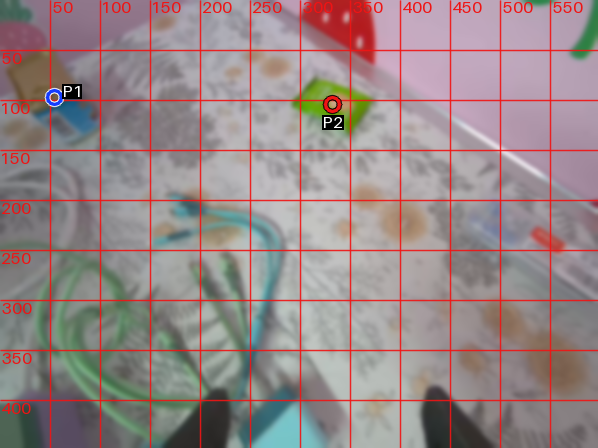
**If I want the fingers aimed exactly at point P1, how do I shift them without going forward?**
The alignment correction needed for point P1 in the gripper frame is 28.2 centimetres to the left and 7.1 centimetres up.

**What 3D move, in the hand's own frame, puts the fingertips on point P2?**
To bring the fingertips to point P2, the gripper must move 1.1 centimetres to the right, 6.3 centimetres up and 28.8 centimetres forward.

